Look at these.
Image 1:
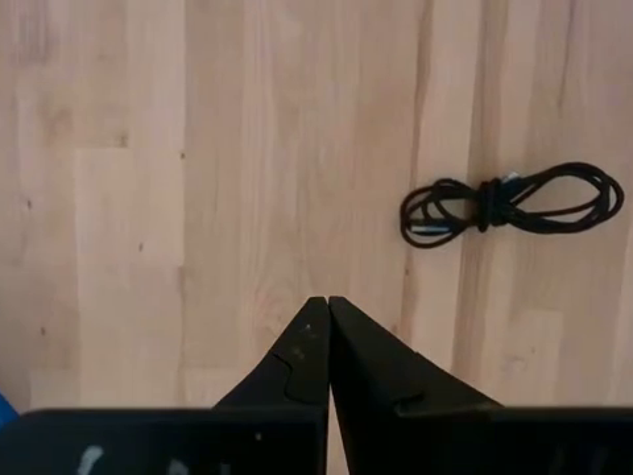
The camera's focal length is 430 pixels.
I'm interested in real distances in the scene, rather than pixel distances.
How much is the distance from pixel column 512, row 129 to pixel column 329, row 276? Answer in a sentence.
That's roughly 18.4 cm.
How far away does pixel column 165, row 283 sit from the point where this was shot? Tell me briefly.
Roughly 33.9 cm.
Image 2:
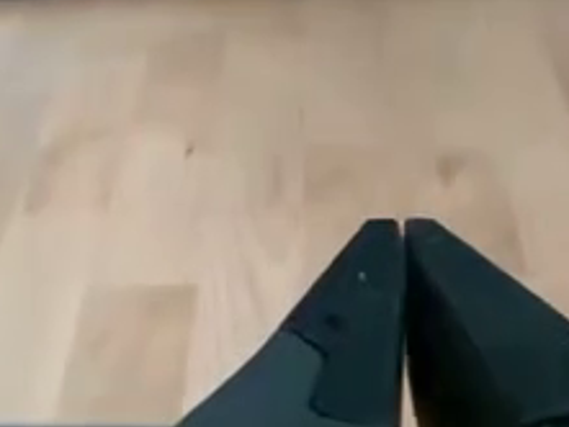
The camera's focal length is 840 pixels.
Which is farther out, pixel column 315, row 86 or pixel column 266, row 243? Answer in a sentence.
I'd go with pixel column 315, row 86.
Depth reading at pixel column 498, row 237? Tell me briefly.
36.0 cm.
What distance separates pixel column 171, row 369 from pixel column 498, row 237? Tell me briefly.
About 14.7 cm, straight-line.
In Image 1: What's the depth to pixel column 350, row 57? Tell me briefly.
Close to 33.6 cm.
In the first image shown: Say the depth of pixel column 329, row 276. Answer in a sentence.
The depth is 34.5 cm.
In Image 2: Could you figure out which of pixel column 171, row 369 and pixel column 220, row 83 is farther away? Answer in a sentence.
Pixel column 220, row 83 sits farther back.
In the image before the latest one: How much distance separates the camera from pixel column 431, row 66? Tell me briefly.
About 34.0 cm from the camera.
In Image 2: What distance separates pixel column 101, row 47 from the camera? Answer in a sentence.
I'd say 51.6 cm.
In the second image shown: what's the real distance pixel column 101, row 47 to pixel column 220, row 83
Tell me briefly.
Straight line: 9.4 cm.
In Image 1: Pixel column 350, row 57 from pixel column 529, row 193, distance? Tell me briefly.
Around 17.2 cm, point to point.
